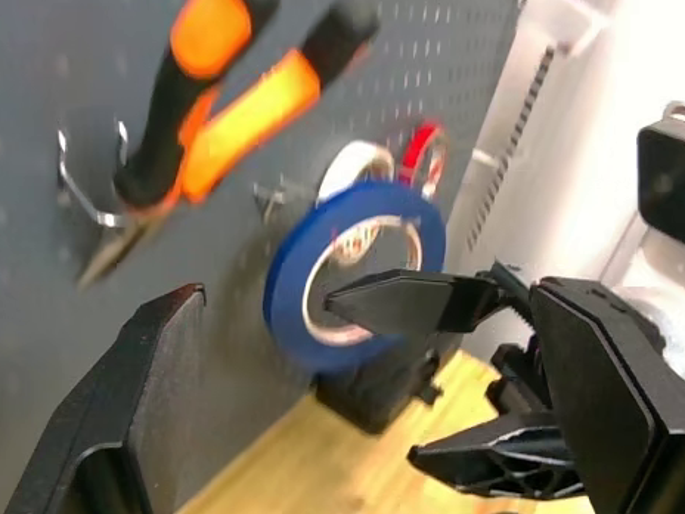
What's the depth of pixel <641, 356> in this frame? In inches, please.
3.8in

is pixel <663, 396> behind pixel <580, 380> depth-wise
no

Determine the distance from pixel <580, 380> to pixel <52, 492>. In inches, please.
3.5in

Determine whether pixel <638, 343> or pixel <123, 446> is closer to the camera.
pixel <123, 446>

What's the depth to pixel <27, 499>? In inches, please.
2.7in

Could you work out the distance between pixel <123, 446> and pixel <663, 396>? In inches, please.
3.1in

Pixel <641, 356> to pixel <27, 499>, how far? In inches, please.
3.7in

